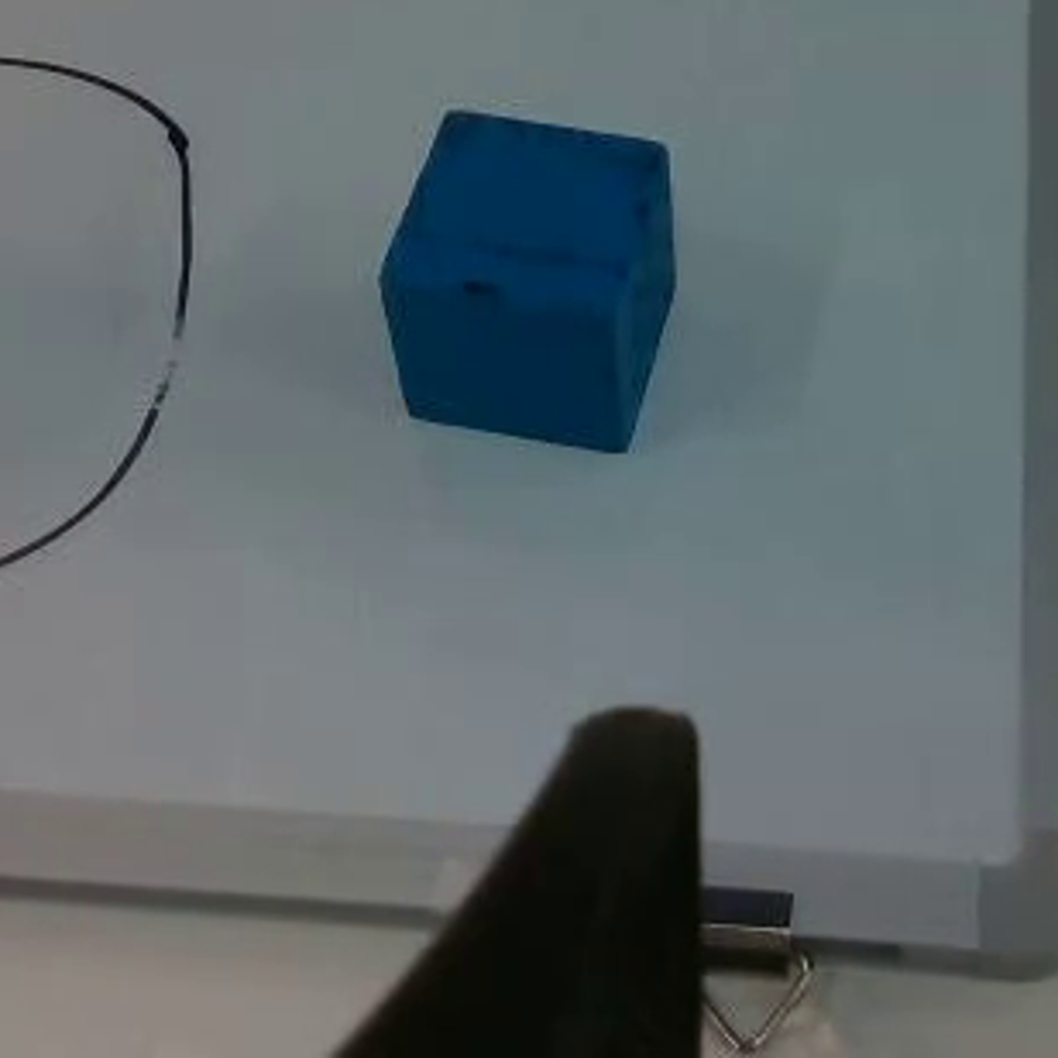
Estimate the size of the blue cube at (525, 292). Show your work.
True size ≈ 6.9 cm
Opposite edges: (501, 432), (555, 124)
Apparent size = √((555 − 501)² + (432 − 124)²) = 313 px
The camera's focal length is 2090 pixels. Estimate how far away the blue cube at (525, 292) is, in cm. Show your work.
Distance = focal length × true size ÷ apparent size = 2090 × 6.9 ÷ 313 = 46.1 cm
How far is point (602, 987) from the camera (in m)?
0.09
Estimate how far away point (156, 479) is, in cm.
45.7
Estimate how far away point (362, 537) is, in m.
0.45
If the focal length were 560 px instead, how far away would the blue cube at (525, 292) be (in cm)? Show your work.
Distance = focal length × true size ÷ apparent size = 560 × 6.9 ÷ 313 = 12.3 cm
